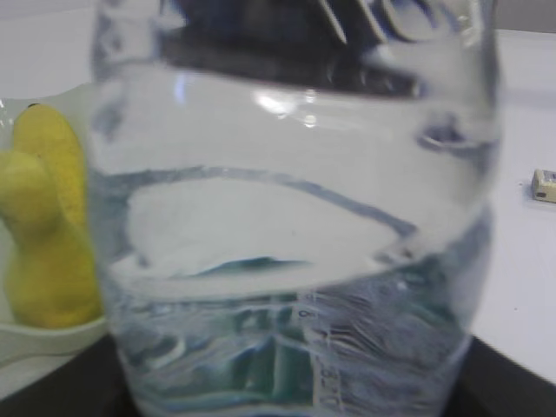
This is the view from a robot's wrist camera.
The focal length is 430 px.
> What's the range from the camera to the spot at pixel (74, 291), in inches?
5.7 inches
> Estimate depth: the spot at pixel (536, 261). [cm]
23.7 centimeters
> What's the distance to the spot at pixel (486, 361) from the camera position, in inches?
3.0 inches
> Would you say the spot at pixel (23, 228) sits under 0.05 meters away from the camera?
nope
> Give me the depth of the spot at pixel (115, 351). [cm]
8.1 centimeters
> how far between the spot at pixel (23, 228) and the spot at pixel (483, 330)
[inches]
7.4 inches
